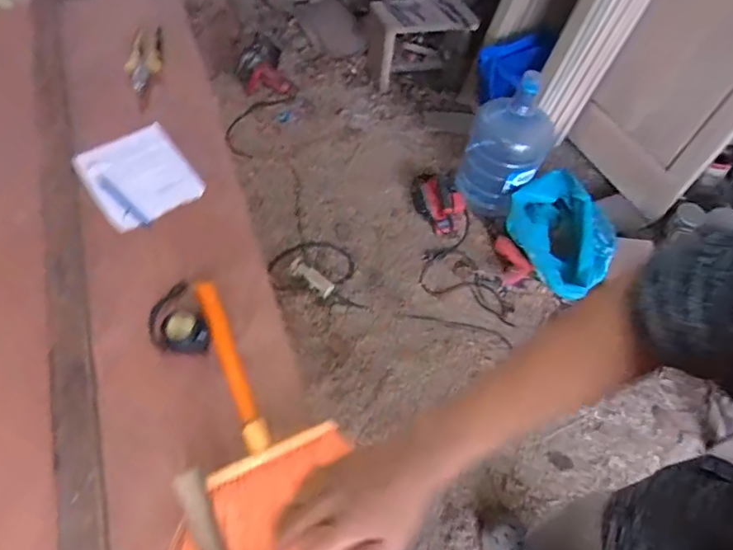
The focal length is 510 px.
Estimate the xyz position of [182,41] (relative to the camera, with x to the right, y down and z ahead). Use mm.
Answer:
(-395, -503, 1067)

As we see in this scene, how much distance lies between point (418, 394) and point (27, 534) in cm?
109.9

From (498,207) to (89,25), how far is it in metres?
1.409

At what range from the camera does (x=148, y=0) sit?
1.096m

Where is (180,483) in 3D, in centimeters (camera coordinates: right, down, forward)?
(-21.2, 23.6, 59.8)

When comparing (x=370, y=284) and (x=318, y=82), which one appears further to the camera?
(x=318, y=82)

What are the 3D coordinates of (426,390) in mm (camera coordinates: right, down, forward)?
(180, 346, 1584)

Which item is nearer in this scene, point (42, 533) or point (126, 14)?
point (42, 533)

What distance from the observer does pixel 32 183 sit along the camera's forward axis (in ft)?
2.759

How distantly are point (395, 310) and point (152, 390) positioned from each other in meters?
1.092

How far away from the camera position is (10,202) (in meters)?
0.823

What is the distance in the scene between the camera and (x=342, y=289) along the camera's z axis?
5.719 feet

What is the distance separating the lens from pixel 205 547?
59.2 centimetres

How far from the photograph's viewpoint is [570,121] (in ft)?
5.892

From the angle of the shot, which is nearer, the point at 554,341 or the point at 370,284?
the point at 554,341

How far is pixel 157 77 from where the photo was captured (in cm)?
101.1

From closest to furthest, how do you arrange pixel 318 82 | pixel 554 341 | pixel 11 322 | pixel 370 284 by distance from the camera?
pixel 554 341 → pixel 11 322 → pixel 370 284 → pixel 318 82

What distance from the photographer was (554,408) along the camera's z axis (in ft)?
1.577

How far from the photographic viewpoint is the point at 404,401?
60.71 inches

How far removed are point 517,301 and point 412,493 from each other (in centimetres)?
133.7

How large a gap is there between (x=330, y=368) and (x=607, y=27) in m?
1.228

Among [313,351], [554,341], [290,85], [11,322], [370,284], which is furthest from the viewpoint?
[290,85]

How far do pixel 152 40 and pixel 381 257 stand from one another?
3.358ft
